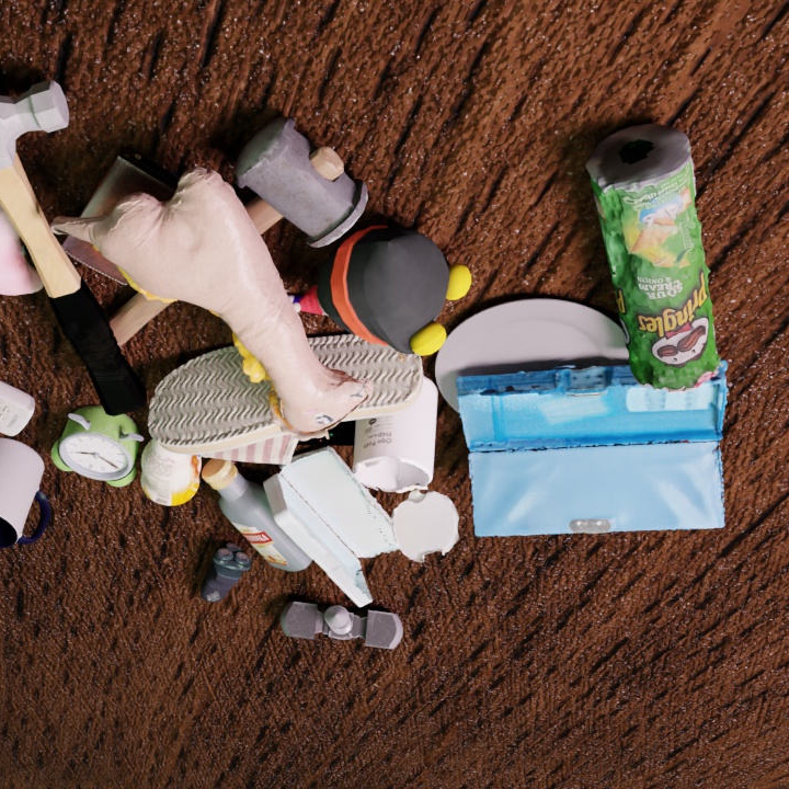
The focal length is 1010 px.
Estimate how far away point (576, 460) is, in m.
0.90
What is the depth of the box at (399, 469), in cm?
94.0
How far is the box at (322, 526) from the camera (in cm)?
110.5
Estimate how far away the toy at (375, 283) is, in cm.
82.4
